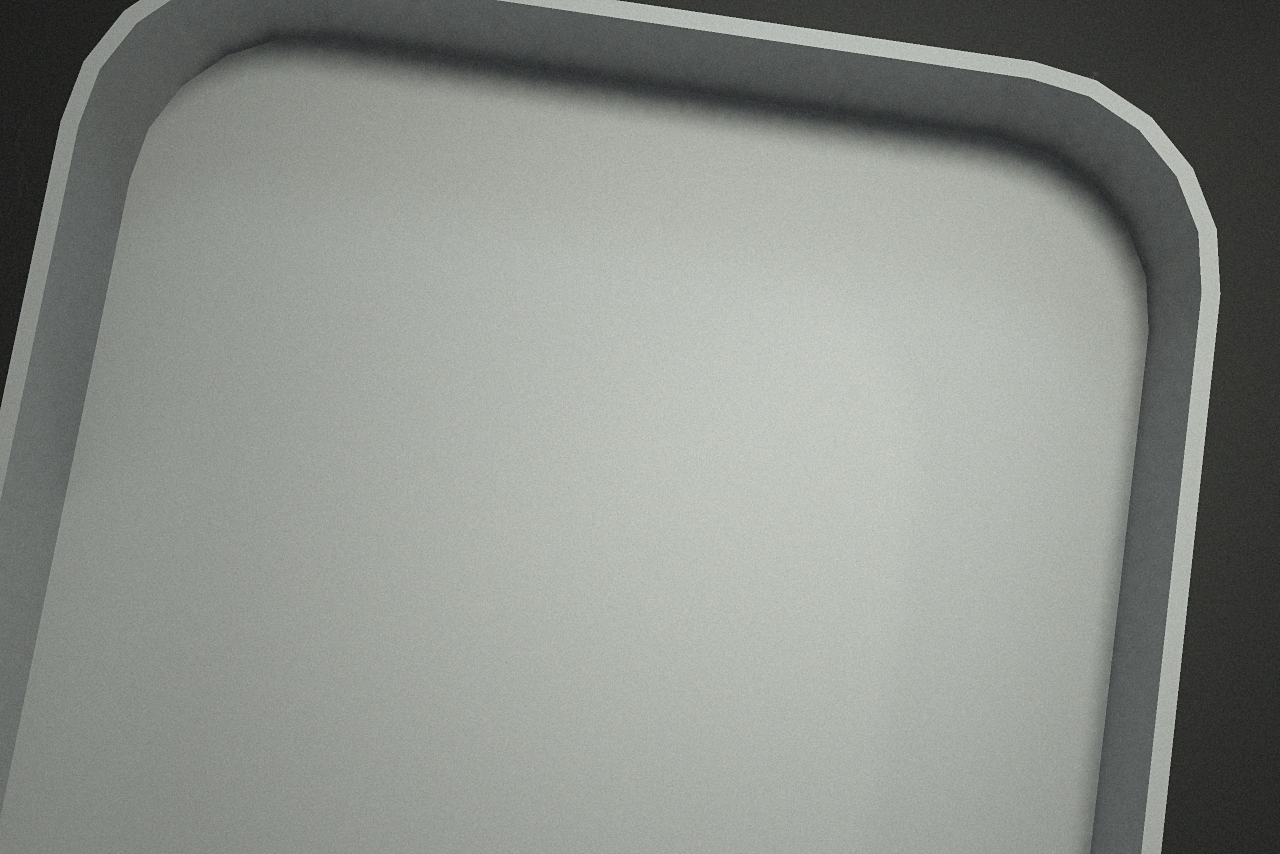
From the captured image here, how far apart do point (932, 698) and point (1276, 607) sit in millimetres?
65

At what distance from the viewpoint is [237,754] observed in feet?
1.04

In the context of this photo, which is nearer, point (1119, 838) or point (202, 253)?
point (1119, 838)

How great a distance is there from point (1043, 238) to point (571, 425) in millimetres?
93

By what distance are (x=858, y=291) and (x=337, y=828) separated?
133 mm

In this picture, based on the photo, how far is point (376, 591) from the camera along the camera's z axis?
1.059 ft

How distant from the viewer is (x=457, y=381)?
0.33m

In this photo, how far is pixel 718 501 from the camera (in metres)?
0.33

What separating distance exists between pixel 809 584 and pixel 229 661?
0.10 m

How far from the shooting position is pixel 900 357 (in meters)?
0.33

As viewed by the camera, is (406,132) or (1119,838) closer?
(1119,838)

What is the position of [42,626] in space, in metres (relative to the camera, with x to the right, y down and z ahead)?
(-0.106, 0.035, 0.322)

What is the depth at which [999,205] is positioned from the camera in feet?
1.10

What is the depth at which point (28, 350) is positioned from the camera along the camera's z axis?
0.976 ft

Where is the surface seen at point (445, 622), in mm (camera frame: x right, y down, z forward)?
(-34, 35, 322)

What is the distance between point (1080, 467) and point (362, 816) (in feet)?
0.46

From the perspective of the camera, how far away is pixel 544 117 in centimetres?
33.6

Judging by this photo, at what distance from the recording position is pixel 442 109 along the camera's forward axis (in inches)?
13.25

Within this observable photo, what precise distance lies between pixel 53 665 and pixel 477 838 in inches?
3.18

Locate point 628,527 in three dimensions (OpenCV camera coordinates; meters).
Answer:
(-0.002, 0.018, 0.325)
